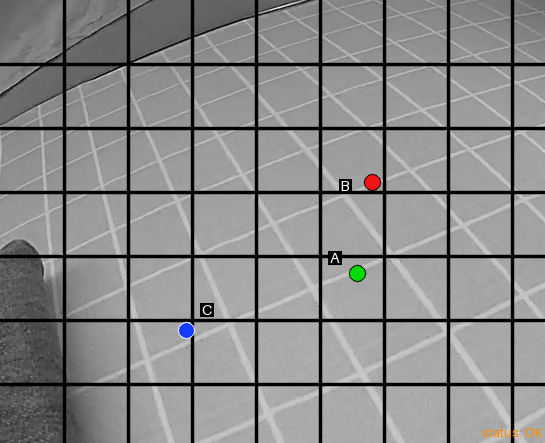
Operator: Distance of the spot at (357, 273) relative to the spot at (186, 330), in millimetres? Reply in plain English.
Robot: The distance from the spot at (186, 330) to the spot at (357, 273) is 77 mm.
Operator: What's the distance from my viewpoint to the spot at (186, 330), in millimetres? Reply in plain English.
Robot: The distance from the camera to the spot at (186, 330) is 228 mm.
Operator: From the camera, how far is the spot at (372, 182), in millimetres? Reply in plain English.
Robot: In camera coordinates, the spot at (372, 182) has a depth of 275 mm.
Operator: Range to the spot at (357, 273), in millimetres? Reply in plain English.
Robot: Seen from the camera, the spot at (357, 273) lies at a depth of 233 mm.
